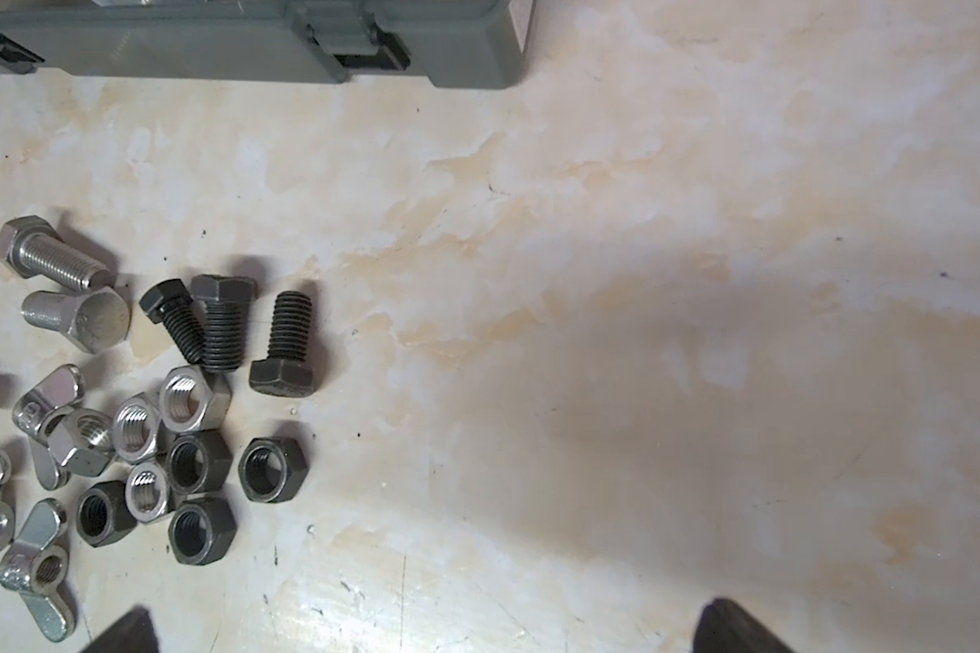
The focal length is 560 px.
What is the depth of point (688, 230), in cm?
16.7
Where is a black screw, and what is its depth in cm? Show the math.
Location: (166, 299)
Opposite edges: (155, 285), (204, 353)
Apparent size = sqrt((204 - 155)^2 + (353 - 285)^2) = 84 px
Real size: about 3.1 cm
Distance from the camera = focal length * real size / apparent size = 560 * 3.1 / 84 = 20.7 cm
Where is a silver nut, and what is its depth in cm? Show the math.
Location: (194, 395)
Opposite edges: (160, 390), (225, 413)
Apparent size = sqrt((225 - 160)^2 + (413 - 390)^2) = 69 px
Real size: about 2.7 cm
Distance from the camera = focal length * real size / apparent size = 560 * 2.7 / 69 = 21.9 cm
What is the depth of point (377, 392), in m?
0.196
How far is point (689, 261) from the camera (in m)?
0.166
